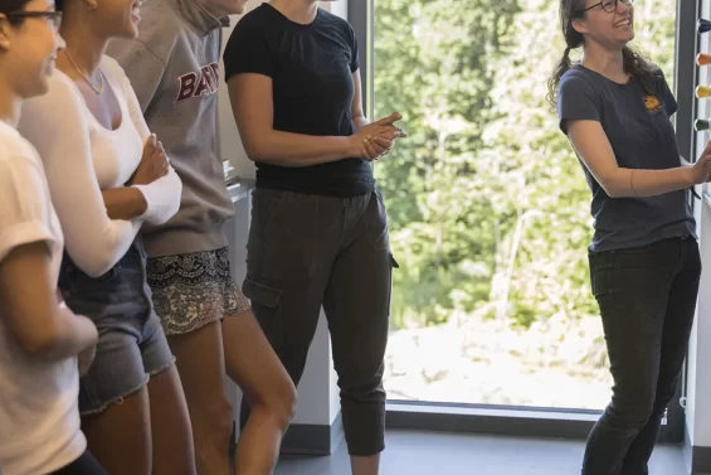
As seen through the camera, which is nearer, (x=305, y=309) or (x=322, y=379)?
(x=305, y=309)

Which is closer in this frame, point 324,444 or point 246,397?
point 246,397

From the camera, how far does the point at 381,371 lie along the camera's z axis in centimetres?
267

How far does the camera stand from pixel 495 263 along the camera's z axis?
3485 mm

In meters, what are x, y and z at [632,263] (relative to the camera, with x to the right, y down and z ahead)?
(0.57, 0.05, 2.36)

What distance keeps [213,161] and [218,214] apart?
10cm

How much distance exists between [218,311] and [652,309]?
0.93 meters

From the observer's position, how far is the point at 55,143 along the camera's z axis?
1.38 m

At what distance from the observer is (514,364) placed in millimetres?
3514

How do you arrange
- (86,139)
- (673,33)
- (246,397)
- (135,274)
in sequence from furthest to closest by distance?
(673,33), (246,397), (135,274), (86,139)

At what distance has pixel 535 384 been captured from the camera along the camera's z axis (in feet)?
11.5

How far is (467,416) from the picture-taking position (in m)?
3.42

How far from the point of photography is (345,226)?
99.1 inches

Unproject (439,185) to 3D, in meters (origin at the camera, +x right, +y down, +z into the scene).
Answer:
(0.26, -0.16, 3.46)

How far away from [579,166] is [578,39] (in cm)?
91

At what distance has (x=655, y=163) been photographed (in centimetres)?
241

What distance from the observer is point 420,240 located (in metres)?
3.50

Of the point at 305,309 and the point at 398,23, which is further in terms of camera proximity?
the point at 398,23

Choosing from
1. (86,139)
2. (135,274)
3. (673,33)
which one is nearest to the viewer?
(86,139)

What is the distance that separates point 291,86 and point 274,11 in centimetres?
17

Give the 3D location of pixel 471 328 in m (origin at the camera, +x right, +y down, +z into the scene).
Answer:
(0.36, 0.28, 3.52)

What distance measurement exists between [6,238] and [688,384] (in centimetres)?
253

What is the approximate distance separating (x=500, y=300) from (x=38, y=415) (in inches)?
95.1
